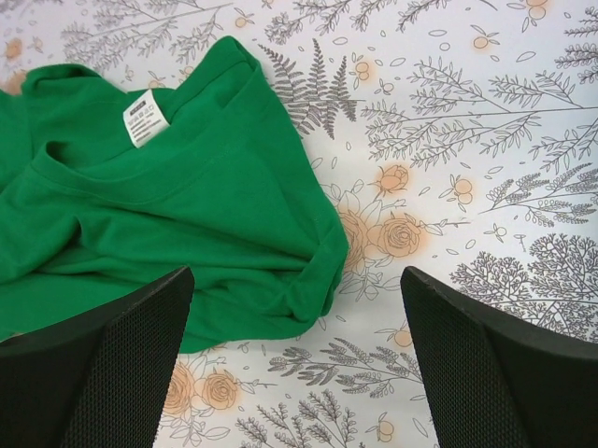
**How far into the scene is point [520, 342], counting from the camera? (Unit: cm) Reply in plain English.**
Point [520, 342] appears at a camera distance of 7.5 centimeters.

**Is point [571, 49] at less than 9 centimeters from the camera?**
No

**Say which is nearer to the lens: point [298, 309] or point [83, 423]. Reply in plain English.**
Comparing how far point [298, 309] and point [83, 423] are from the camera, the nearer is point [83, 423].

